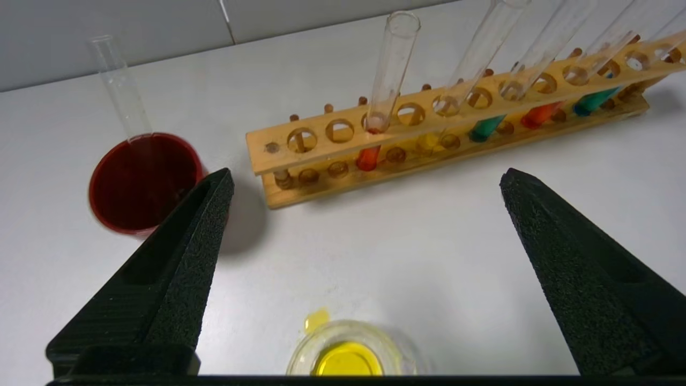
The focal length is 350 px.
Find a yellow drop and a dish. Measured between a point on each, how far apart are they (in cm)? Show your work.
Yellow drop: pixel (315, 319), depth: about 30.1 cm
Dish: pixel (348, 354), depth: about 28.7 cm
Gap in the image plane: about 3.7 cm
Depth gap = 30.1 - 28.7 = 1.4 cm
Total distance = sqrt(gap in the image plane^2 + depth gap^2) = sqrt(3.7^2 + 1.4^2) = 4.0 cm
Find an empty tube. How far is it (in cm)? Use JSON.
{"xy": [120, 86], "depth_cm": 39.1}
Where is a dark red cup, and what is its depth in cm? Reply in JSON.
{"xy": [142, 182], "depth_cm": 29.3}
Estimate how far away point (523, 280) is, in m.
0.314
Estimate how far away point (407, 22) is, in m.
0.182
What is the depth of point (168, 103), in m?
0.385
